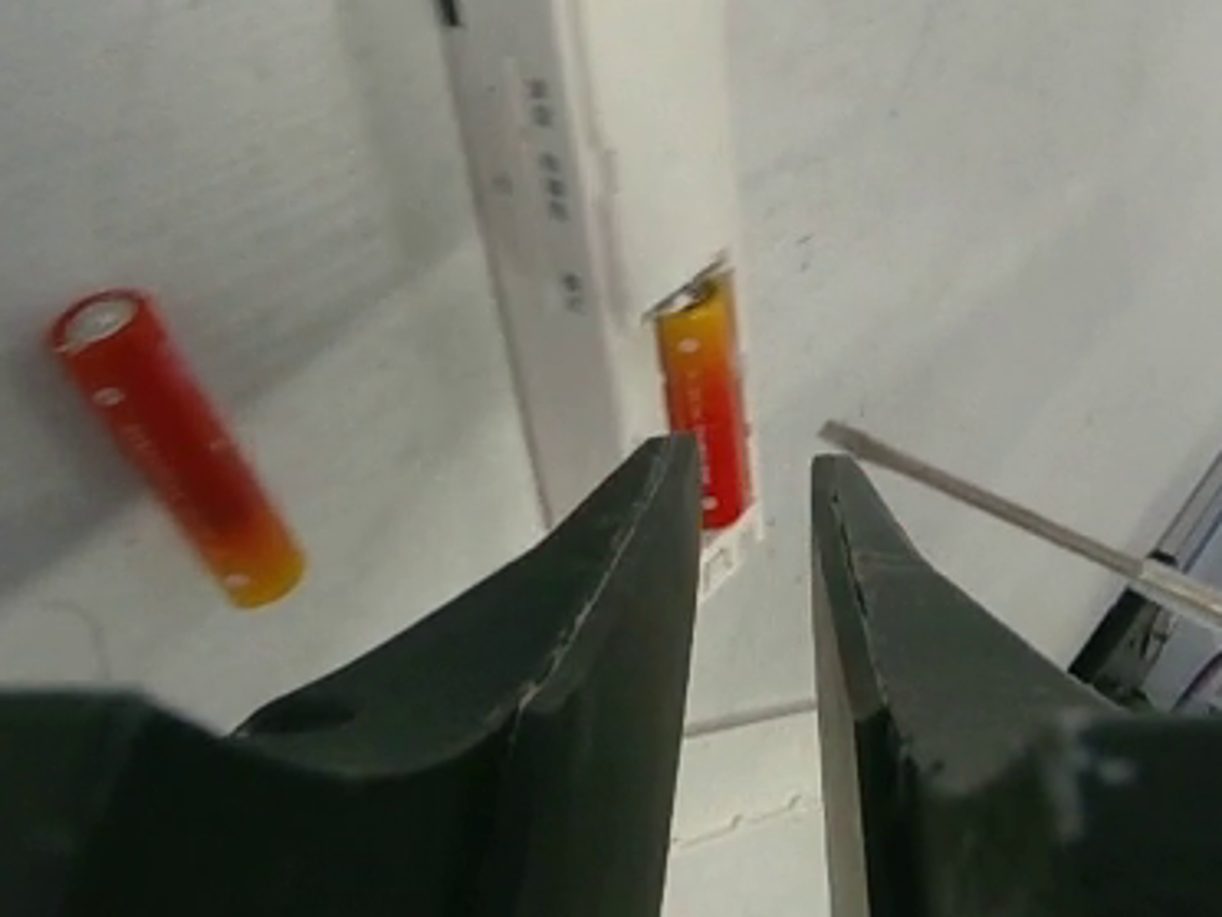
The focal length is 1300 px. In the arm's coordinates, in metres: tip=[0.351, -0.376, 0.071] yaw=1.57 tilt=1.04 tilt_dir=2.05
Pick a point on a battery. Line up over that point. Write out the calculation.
Battery: pixel (113, 343)
Spot straight below the gripper: (437, 350)
Offset right in the picture ≈ -0.046 m
Offset up in the picture ≈ 0.023 m
Picture right, in the arm's axes = (cos(yaw), sin(yaw)) = (cos(1.57), sin(1.57)) = (0.001, 1.000)
Picture up, in the arm's axes = (-sin(yaw), cos(yaw)) = (-1.000, 0.001)
Move = offset right × picture right + offset up × picture up = -0.046 × (0.001, 1.000) + 0.023 × (-1.000, 0.001) = (-0.023, -0.046) m
Target = tip + move = (0.351, -0.376) + (-0.023, -0.046) = (0.328, -0.422) m
Length of the move = √((-0.023)² + (-0.046)²) = 0.051 m
Lined up before moving (within 0.02 m)? 0.051 ≥ 0.02, so no
